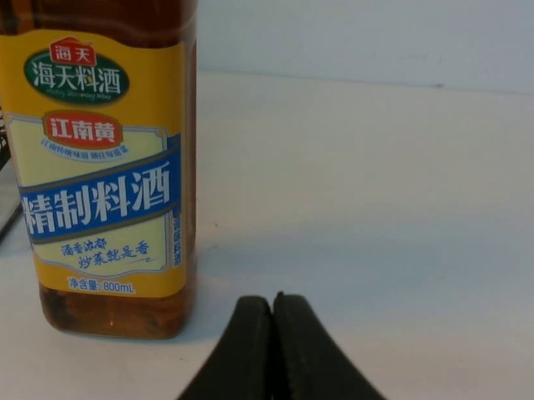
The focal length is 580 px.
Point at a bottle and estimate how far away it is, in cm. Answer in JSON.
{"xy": [87, 4], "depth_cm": 19.6}
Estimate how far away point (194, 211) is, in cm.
28.9
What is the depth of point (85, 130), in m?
0.227
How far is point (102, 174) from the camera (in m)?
0.240
